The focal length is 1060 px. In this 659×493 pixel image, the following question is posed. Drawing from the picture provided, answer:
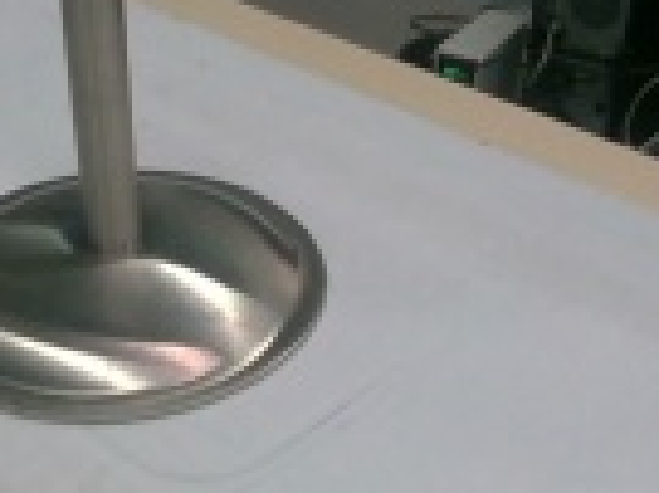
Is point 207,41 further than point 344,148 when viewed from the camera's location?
Yes

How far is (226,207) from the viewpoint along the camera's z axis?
1.320ft

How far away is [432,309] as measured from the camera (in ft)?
1.20

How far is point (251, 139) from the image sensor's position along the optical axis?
46.0 cm

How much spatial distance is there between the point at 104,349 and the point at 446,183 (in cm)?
16.8

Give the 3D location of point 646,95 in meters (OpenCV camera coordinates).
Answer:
(0.484, -0.232, 1.726)

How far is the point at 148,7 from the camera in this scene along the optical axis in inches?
23.28

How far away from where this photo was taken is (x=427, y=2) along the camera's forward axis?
7.905 ft

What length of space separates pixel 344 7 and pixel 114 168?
2.11m

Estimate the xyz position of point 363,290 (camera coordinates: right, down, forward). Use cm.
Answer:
(1.1, 1.6, 37.2)

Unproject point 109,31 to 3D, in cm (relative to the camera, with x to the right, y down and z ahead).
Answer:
(-6.6, -6.4, 31.4)

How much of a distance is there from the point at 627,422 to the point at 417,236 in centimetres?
11.2

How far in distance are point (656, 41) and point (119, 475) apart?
5.166 feet

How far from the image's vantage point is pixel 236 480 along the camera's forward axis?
0.29 m

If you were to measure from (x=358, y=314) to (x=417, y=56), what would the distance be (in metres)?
1.82

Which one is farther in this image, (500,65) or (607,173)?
(500,65)

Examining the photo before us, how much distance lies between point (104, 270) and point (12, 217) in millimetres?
56

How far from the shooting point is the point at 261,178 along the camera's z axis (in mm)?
433

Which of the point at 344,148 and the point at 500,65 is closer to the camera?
the point at 344,148

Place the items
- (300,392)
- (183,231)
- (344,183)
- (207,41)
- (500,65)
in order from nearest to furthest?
(300,392)
(183,231)
(344,183)
(207,41)
(500,65)

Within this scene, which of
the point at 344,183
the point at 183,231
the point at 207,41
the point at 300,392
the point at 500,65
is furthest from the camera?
the point at 500,65

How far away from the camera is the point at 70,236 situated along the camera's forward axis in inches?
15.02

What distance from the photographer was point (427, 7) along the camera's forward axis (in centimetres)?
239.1
